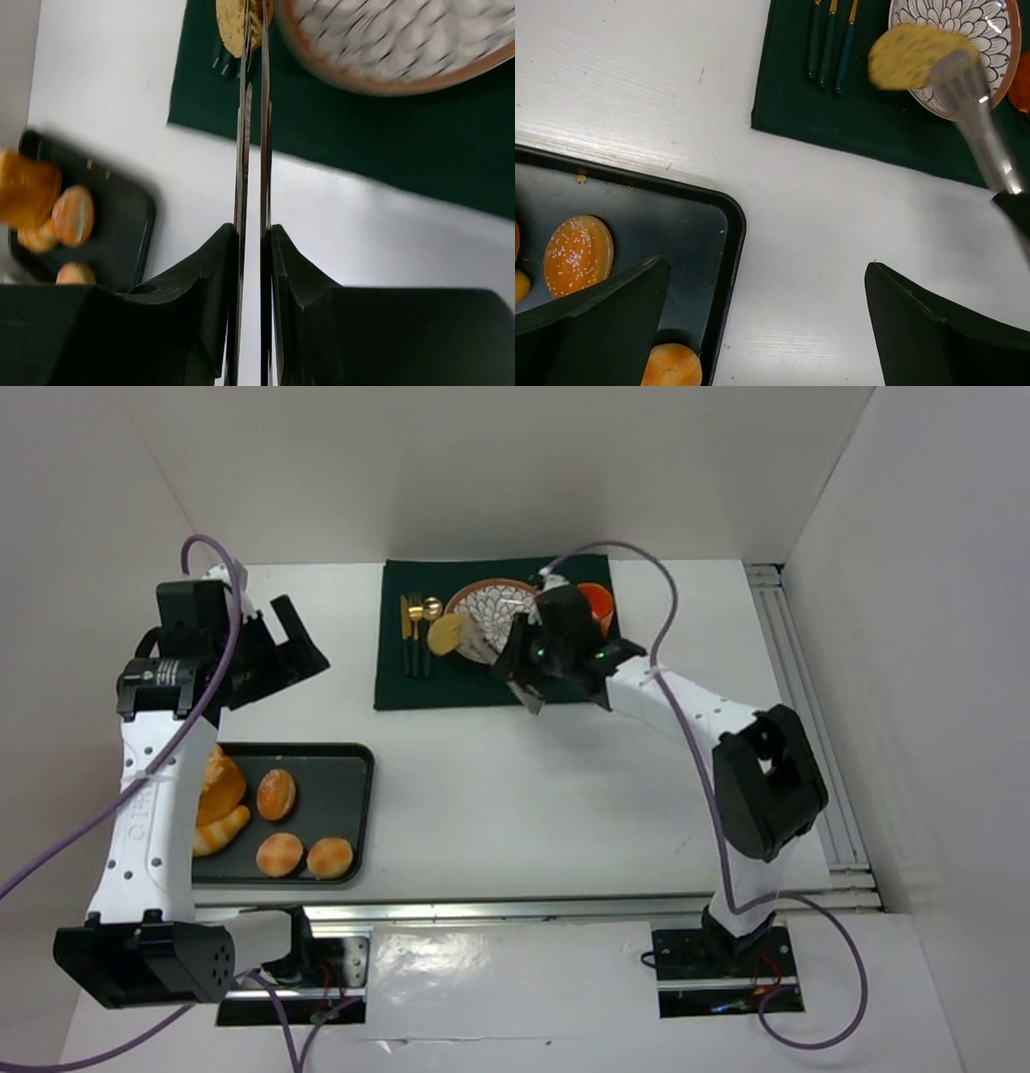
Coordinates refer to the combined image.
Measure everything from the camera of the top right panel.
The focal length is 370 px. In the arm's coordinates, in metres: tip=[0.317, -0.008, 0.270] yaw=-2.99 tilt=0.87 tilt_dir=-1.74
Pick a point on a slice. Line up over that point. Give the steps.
Slice: pixel (911, 55)
Where the gripper would land: (689, 225)
Error right in the image ~ 0.207 m
Error up in the image ~ 0.173 m
Image right, in the arm's axes = (cos(yaw), sin(yaw)) = (cos(-2.99), sin(-2.99)) = (-0.989, -0.151)
Image up, in the arm's axes = (-sin(yaw), cos(yaw)) = (0.151, -0.989)
Move = error right * image right + error up * image up = 0.207 * (-0.989, -0.151) + 0.173 * (0.151, -0.989) = (-0.179, -0.202) m
Target = tip + move = (0.317, -0.008) + (-0.179, -0.202) = (0.138, -0.210) m
Distance to move = sqrt((-0.179)**2 + (-0.202)**2) = 0.270 m
Lined up to begin with (within 0.02 m)? 0.270 >= 0.02, so no
